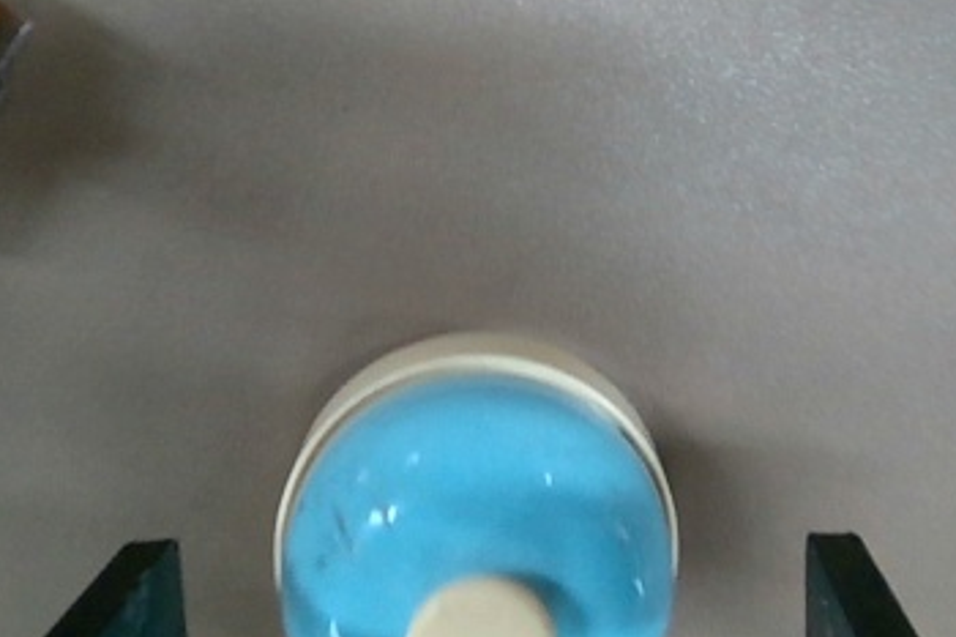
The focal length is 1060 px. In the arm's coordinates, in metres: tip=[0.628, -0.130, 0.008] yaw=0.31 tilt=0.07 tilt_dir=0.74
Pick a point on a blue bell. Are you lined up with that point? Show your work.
Blue bell: pixel (473, 583)
Spot straight below the gripper: (493, 556)
Error right in the picture: about -0.003 m
Error up in the picture: about 0.008 m (measured parallel to the ground, though from here the point appears below the landing spot)
Picture right, in the arm's axes = (cos(yaw), sin(yaw)) = (cos(0.31), sin(0.31)) = (0.952, 0.305)
Picture up, in the arm's axes = (-sin(yaw), cos(yaw)) = (-0.305, 0.952)
Move = error right * picture right + error up * picture up = -0.003 * (0.952, 0.305) + 0.008 * (-0.305, 0.952) = (-0.005, 0.007) m
Target = tip + move = (0.628, -0.130) + (-0.005, 0.007) = (0.623, -0.123) m
Length of the move = sqrt((-0.005)^2 + 0.007^2) = 0.009 m
Lined up (within 0.02 m)? 0.009 < 0.02, so yes
